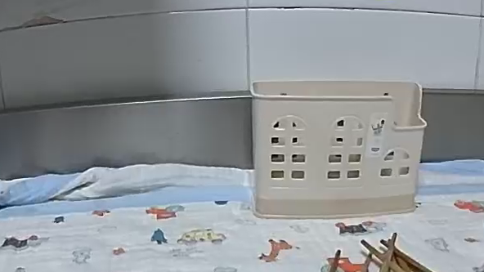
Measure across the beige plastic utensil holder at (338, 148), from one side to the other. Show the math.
Physical span ≈ 15.6 cm
Edge pixels: (338, 81), (338, 216)
Span in the image = 216 - 81 = 135 px
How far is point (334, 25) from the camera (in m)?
0.615
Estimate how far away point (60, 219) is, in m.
0.576
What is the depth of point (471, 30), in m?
0.626
